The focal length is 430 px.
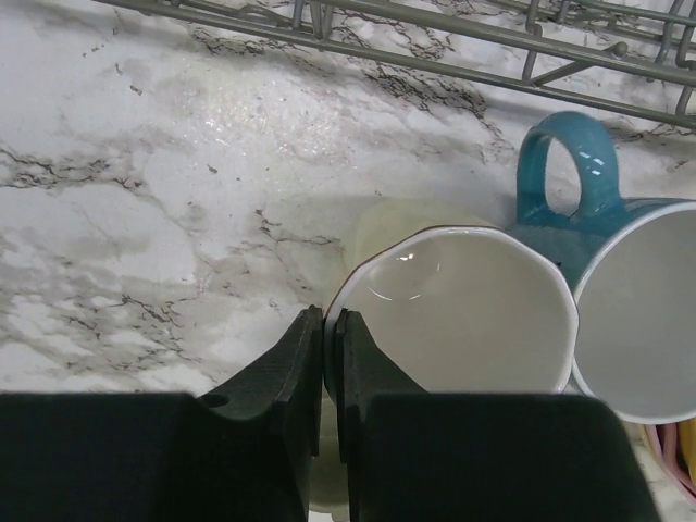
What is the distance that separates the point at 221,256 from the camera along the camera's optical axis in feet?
0.786

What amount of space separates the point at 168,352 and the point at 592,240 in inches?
8.94

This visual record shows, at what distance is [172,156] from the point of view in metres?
0.226

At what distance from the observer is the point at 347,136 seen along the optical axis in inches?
8.98

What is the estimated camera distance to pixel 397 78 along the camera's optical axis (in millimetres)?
223

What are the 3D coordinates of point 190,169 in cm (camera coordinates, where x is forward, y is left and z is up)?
(22.8, 8.6, 5.2)

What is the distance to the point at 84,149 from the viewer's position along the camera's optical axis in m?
0.223

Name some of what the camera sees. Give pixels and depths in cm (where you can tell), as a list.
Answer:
- pale yellow glazed mug [457, 315]: 19.3 cm
- round blue ceramic mug [597, 163]: 15.3 cm
- grey wire dish rack [435, 65]

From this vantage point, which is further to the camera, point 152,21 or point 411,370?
point 152,21

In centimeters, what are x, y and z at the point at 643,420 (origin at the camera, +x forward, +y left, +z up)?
(15.5, -10.7, -5.7)

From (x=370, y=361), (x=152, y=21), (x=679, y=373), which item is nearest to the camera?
(x=370, y=361)

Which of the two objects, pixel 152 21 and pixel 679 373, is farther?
pixel 152 21

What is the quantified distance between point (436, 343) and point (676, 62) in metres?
0.200

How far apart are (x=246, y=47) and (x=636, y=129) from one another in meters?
0.217

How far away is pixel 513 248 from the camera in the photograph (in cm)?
13.4

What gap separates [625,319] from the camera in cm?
18.4

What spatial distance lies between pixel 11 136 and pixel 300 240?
15.9 centimetres

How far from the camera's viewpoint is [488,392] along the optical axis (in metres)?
0.162
